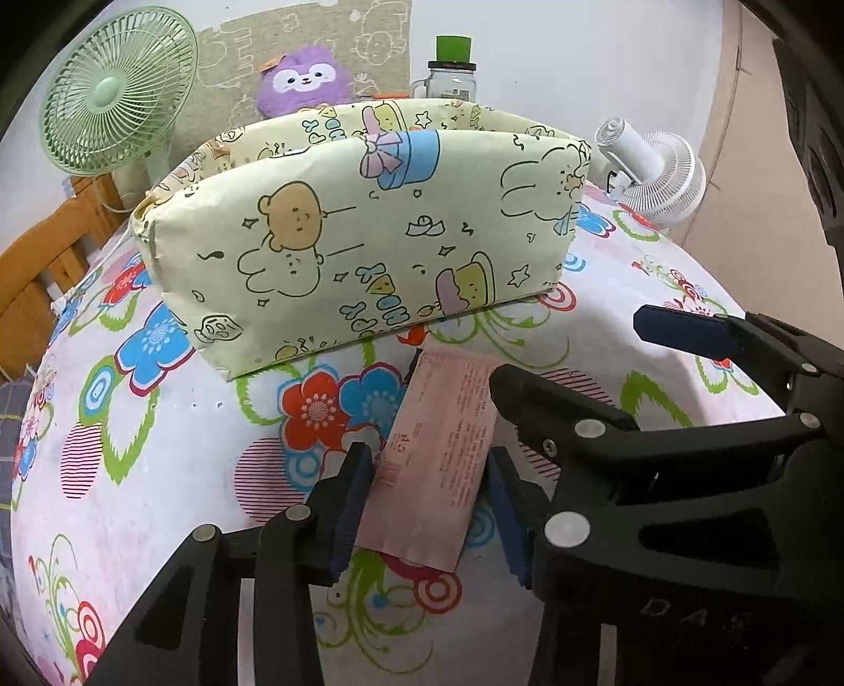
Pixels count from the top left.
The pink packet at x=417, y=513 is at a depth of 10.8 centimetres.
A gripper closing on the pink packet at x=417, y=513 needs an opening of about 3.8 centimetres.
